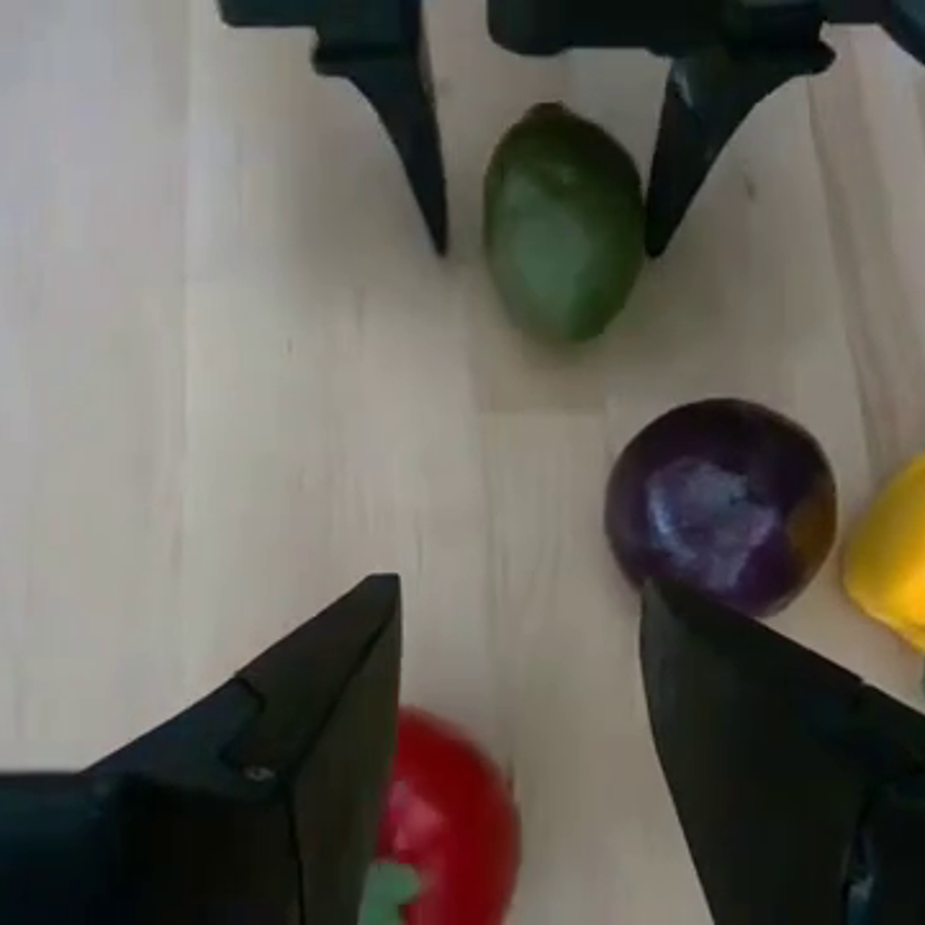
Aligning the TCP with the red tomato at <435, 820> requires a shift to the left.
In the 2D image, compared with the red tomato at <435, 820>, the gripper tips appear higher.
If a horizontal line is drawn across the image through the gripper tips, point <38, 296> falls above it.
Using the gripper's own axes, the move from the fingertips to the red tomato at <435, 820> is 0.5 inches to the left, 3.3 inches down and 2.1 inches forward.
